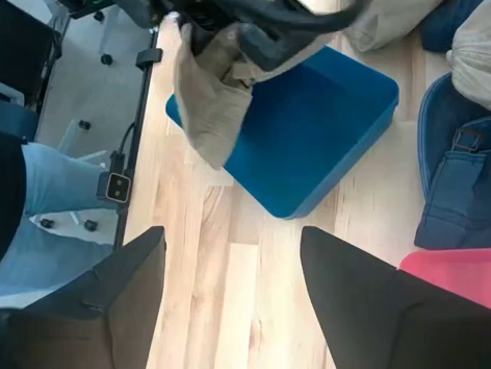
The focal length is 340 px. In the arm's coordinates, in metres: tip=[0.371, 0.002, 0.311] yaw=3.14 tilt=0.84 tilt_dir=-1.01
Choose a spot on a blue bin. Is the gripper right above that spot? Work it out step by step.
Blue bin: pixel (321, 118)
Spot straight below the gripper: (364, 279)
Error right in the image ≈ -0.021 m
Error up in the image ≈ 0.203 m
Image right, in the arm's axes = (cos(yaw), sin(yaw)) = (cos(3.14), sin(3.14)) = (-1.000, 0.002)
Image up, in the arm's axes = (-sin(yaw), cos(yaw)) = (-0.002, -1.000)
Move = error right × image right + error up × image up = -0.021 × (-1.000, 0.002) + 0.203 × (-0.002, -1.000) = (0.021, -0.203) m
Target = tip + move = (0.371, 0.002) + (0.021, -0.203) = (0.392, -0.201) m
Distance to move = √(0.021² + (-0.203)²) = 0.204 m
Lined up (within 0.02 m)? 0.204 ≥ 0.02, so no
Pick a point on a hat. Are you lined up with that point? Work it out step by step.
Hat: pixel (212, 108)
Spot straight below the gripper: (364, 279)
Error right in the image ≈ -0.097 m
Error up in the image ≈ 0.161 m
Image right, in the arm's axes = (cos(yaw), sin(yaw)) = (cos(3.14), sin(3.14)) = (-1.000, 0.002)
Image up, in the arm's axes = (-sin(yaw), cos(yaw)) = (-0.002, -1.000)
Move = error right × image right + error up × image up = -0.097 × (-1.000, 0.002) + 0.161 × (-0.002, -1.000) = (0.097, -0.161) m
Target = tip + move = (0.371, 0.002) + (0.097, -0.161) = (0.468, -0.159) m
Distance to move = √(0.097² + (-0.161)²) = 0.188 m
Lined up (within 0.02 m)? 0.188 ≥ 0.02, so no
